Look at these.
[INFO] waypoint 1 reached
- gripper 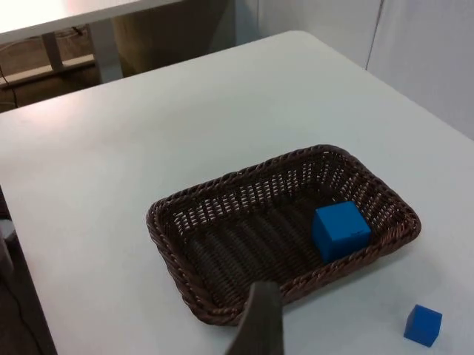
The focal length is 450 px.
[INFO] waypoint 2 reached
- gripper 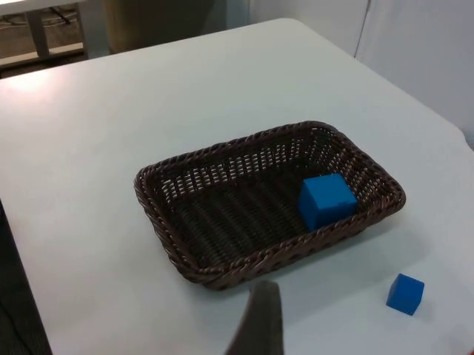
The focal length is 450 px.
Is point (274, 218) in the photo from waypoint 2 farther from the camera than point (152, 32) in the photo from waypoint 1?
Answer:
no
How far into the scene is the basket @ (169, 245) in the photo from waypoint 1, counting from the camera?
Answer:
50.5cm
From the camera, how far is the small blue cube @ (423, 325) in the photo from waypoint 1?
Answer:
48.6cm
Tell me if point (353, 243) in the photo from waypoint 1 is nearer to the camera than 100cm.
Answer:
yes
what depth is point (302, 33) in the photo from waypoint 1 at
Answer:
103.6cm
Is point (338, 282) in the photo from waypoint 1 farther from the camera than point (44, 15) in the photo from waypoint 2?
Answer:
no
